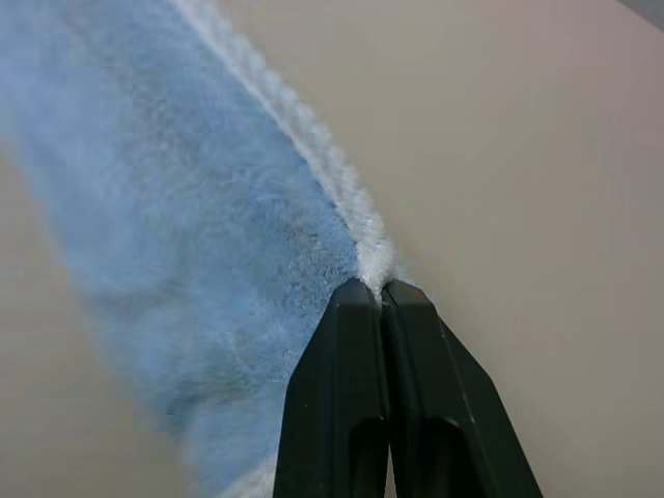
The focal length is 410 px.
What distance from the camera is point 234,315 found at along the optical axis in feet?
0.361

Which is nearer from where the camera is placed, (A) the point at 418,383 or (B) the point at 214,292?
(A) the point at 418,383

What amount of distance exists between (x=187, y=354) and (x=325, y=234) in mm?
49

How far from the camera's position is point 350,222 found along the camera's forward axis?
3.98 inches

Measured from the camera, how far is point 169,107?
0.401 ft

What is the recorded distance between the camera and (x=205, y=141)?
0.118 m

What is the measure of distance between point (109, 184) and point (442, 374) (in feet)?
0.365

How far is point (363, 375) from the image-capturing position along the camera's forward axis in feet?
0.208

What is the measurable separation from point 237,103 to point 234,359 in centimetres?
7.3

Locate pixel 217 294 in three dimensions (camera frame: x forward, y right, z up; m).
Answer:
(0.112, -0.030, -0.012)

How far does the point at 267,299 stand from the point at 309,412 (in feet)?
0.168

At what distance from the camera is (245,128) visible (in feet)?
0.384

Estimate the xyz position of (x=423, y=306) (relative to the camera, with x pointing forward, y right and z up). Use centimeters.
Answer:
(7.7, 1.8, -1.1)

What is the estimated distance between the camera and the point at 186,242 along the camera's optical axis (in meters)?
0.116

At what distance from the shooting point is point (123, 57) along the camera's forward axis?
129 millimetres

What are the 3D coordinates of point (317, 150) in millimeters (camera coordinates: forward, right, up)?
(115, -2, 28)

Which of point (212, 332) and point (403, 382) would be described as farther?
point (212, 332)

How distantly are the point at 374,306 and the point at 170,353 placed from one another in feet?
0.203

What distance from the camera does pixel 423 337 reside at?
0.070 metres
